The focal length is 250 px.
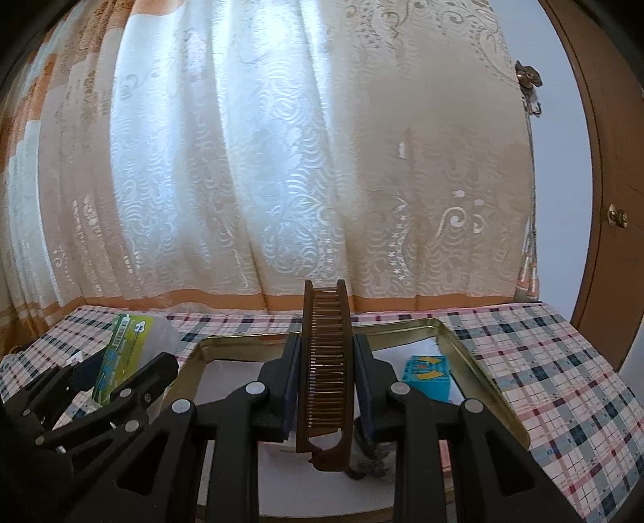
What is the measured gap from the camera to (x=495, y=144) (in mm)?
256

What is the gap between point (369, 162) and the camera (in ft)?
1.012

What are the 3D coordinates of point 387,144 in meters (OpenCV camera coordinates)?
(0.083, -0.178, 0.290)

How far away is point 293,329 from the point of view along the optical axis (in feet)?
1.200

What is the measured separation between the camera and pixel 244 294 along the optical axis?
408 mm

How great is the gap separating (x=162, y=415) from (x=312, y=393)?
6.3cm

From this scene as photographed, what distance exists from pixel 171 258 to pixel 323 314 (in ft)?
1.374

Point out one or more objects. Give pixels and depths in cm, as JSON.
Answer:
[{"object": "teal box", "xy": [428, 376], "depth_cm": 18.3}, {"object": "brown folding comb", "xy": [325, 362], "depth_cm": 10.8}, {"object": "floss box", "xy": [121, 354], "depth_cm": 11.2}]

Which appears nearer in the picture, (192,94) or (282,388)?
(282,388)

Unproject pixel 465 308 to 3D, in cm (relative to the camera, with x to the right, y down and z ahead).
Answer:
(23.9, 5.3, 37.0)

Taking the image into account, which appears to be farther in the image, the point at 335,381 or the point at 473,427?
the point at 335,381

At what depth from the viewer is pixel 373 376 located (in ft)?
0.286

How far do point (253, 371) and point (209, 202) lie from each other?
0.812 ft

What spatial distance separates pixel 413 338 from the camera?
284mm

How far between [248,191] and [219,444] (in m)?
0.345

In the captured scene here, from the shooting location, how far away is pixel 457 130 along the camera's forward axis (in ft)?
0.846

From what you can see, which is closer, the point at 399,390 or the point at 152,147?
the point at 399,390

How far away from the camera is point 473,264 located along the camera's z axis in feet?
1.126
